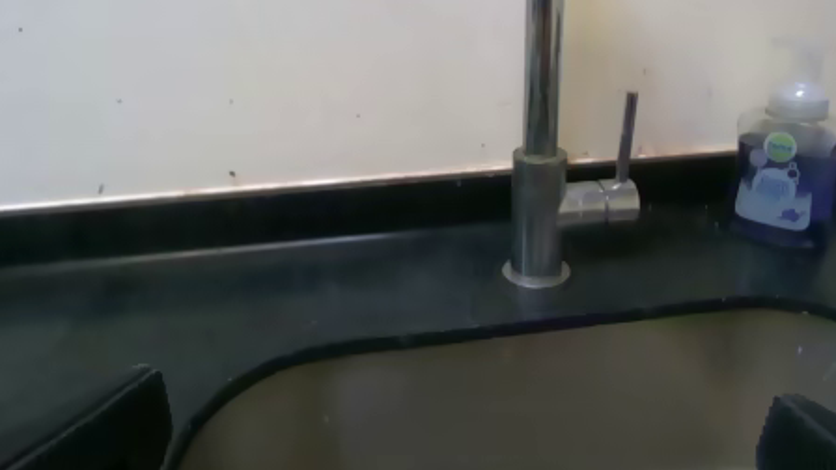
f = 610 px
[request] If the wrist rolled 180 degrees so the camera is upside down, would the soap bottle at 795,138 show up to the left or right of the faucet?
[reply] left
[request] To move the view from the soap bottle at 795,138 over to the faucet, should the frame pan right or left?
[reply] left
